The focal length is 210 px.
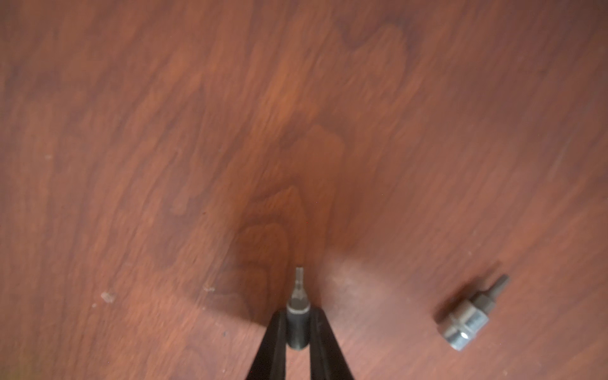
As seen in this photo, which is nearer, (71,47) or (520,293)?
(71,47)

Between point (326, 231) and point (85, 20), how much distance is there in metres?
0.100

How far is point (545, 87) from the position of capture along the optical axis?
71 mm

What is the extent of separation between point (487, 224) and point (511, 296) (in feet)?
0.128

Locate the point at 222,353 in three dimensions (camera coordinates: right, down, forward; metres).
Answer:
(-0.037, 0.071, 0.103)

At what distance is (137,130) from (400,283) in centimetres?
11.6

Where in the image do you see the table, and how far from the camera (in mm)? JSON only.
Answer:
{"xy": [164, 132], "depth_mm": 73}

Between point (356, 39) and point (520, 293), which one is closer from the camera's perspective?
point (356, 39)

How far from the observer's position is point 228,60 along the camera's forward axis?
6.7 centimetres

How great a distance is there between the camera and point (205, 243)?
0.086m

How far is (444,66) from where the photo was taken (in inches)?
2.71

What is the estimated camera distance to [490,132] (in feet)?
0.246

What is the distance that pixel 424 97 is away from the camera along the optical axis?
0.234ft

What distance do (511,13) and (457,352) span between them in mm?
131

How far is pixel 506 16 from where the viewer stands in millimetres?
65

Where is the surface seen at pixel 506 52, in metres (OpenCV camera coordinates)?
(0.066, -0.043, 0.068)

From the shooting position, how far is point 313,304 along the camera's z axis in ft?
0.311
